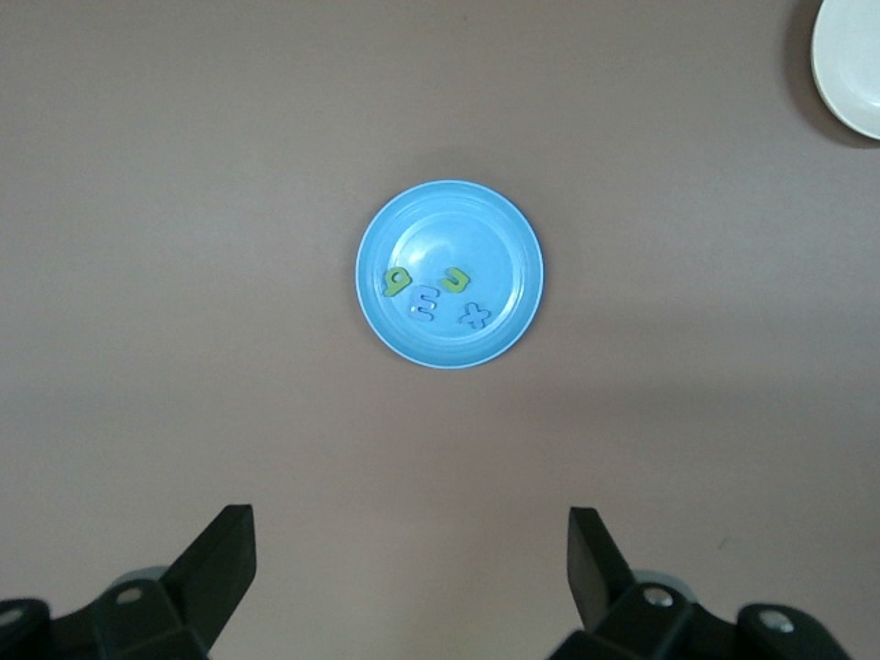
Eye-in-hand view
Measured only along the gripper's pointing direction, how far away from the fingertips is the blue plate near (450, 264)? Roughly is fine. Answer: About 17 in
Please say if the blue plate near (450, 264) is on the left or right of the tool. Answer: Right
